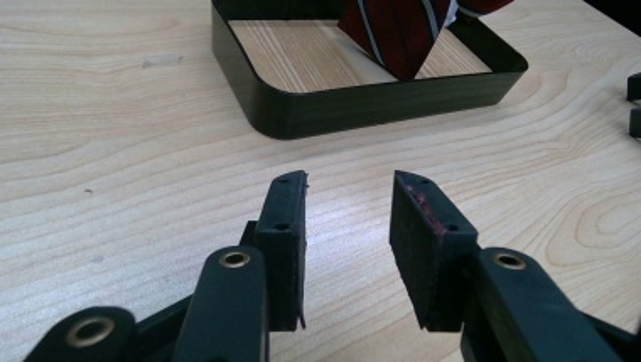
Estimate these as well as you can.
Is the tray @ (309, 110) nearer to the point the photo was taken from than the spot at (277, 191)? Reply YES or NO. NO.
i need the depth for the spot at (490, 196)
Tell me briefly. 0.204 metres, roughly.
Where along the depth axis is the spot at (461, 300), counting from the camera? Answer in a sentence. I'd estimate 0.077 metres.
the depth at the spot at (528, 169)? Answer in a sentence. The camera is 0.229 metres from the spot at (528, 169).
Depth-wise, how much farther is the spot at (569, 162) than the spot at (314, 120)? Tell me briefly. 0.061 metres.
